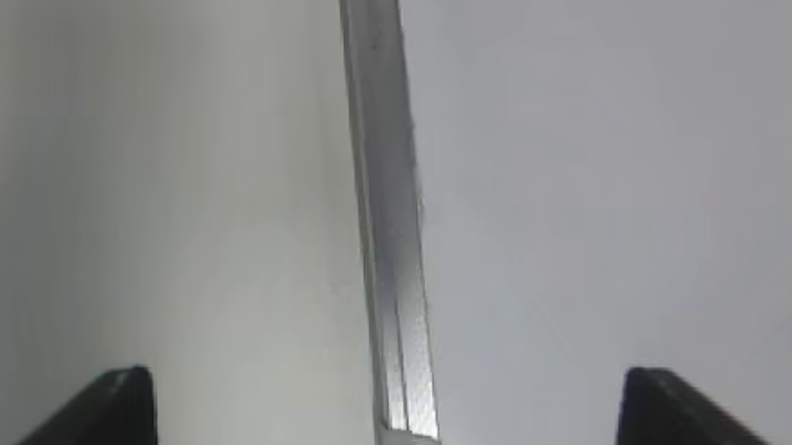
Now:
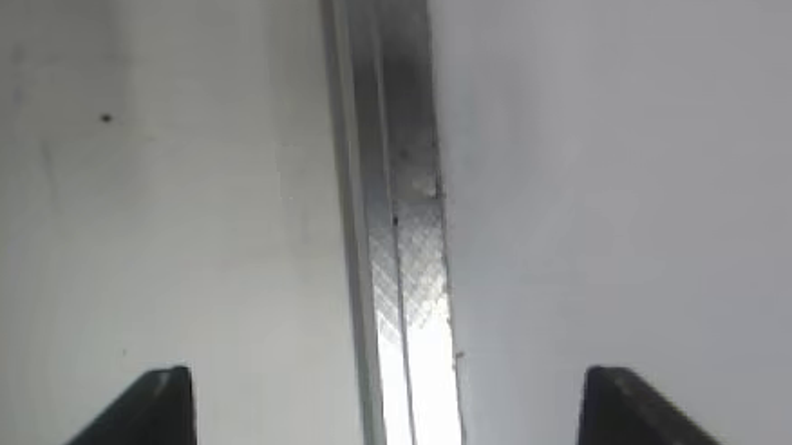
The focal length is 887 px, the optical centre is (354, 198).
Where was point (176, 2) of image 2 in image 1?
out of view
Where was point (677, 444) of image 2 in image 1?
on the gripper
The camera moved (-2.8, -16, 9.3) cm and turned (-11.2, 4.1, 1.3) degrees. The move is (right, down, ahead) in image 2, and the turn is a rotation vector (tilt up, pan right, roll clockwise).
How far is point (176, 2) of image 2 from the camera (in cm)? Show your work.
Match in image 1: out of view, so can't triangulate
Depth ~ 17.5 cm
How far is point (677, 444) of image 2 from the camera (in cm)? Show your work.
Match in image 1: it moves with the camera, so can't triangulate
Depth ~ 9.4 cm
